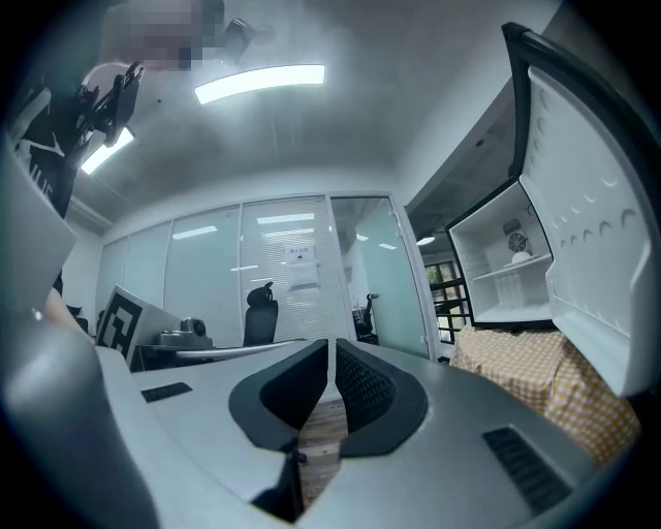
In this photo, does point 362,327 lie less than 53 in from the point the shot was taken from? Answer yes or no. No
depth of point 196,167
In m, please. 1.791 m
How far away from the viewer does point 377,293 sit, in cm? 245.6 cm
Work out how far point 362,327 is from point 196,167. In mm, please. 3838 mm
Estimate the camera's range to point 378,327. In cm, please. 246.6 cm
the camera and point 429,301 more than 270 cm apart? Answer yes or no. No
